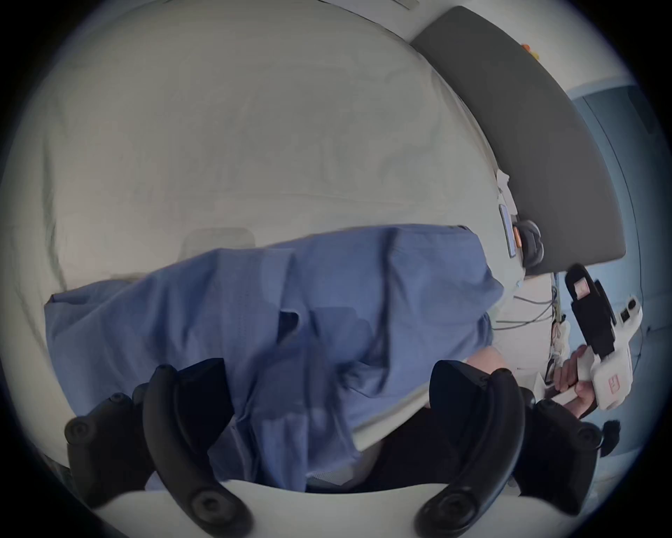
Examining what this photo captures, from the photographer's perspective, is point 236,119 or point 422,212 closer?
point 236,119

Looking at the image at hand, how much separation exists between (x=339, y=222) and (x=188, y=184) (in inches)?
4.23

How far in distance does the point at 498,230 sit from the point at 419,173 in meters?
0.342

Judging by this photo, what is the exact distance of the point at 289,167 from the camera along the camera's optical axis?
0.128 metres

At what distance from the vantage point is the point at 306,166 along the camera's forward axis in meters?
0.135

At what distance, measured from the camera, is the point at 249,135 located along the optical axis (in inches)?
4.51

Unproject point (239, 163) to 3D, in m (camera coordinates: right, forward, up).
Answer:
(-0.064, 0.111, 0.071)

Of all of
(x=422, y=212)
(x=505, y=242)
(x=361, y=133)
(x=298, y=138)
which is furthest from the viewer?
(x=505, y=242)

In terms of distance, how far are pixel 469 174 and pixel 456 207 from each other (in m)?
0.155

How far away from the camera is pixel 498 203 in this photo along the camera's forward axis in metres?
0.418

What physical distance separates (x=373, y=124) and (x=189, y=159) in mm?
187

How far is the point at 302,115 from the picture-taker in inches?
5.46

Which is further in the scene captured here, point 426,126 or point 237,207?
point 426,126

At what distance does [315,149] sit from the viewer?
14.1 cm

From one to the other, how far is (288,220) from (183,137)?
0.102m

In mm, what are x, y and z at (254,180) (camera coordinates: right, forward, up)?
(-54, 115, 58)

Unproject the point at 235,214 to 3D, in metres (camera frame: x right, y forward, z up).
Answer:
(-0.061, 0.108, 0.034)

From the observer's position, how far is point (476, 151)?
0.411m

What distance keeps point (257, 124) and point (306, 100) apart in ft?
0.209

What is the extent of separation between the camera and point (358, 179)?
158 millimetres

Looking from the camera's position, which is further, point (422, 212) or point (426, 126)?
point (426, 126)

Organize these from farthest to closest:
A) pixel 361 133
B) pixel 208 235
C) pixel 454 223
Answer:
1. pixel 454 223
2. pixel 361 133
3. pixel 208 235

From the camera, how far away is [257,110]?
0.119 m
